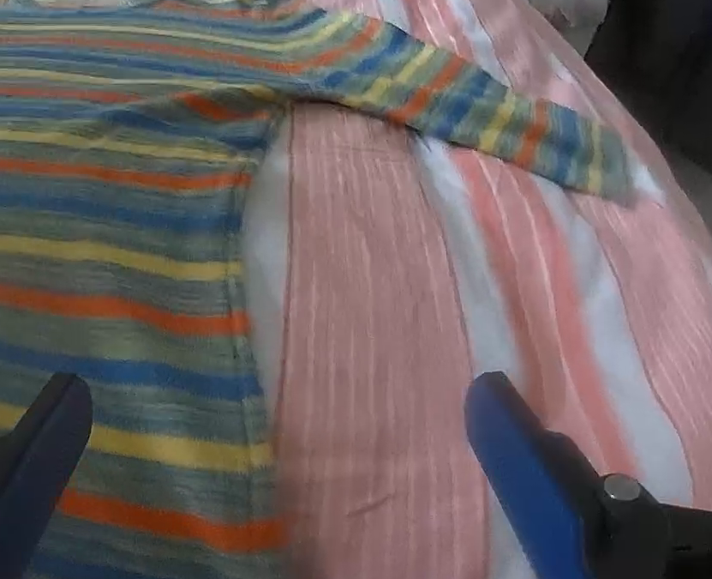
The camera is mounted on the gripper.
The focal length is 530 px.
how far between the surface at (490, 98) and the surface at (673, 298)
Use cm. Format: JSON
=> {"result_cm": 20.2}
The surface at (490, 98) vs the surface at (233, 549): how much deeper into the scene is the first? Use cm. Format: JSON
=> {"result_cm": 21.9}
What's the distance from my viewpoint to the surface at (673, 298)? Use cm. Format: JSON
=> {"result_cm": 29.3}
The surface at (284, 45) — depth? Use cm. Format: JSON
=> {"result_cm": 37.0}
